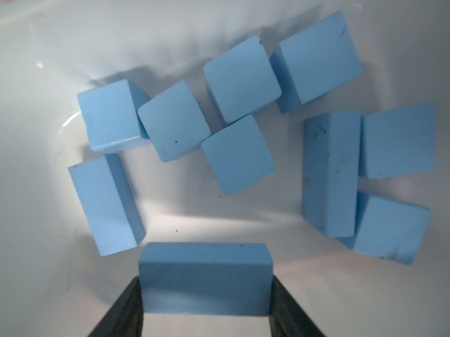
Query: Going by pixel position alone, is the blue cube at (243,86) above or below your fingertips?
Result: The blue cube at (243,86) appears above the fingertips in the photo.
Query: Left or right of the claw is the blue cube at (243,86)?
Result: Going by the photo, right.
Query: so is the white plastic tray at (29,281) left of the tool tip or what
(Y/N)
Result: Y.
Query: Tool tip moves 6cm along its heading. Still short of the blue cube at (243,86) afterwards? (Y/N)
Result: N.
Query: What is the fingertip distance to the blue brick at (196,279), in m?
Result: Around 0.014m, I'd say.
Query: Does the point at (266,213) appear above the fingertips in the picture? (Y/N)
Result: Y.
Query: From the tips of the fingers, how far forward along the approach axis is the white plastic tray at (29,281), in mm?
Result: About 8mm, forward only.
